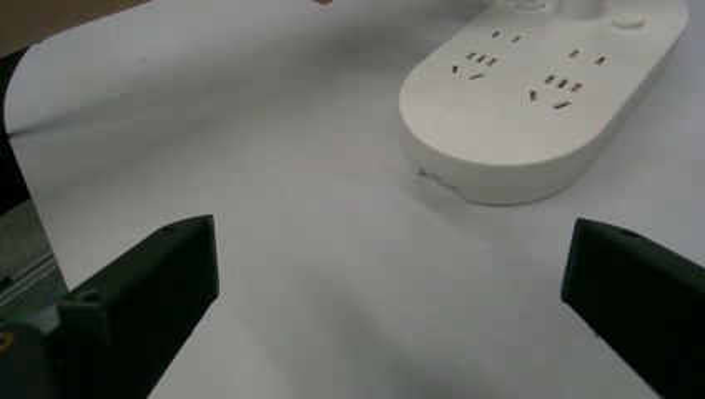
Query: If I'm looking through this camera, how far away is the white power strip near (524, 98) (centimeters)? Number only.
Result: 17.1
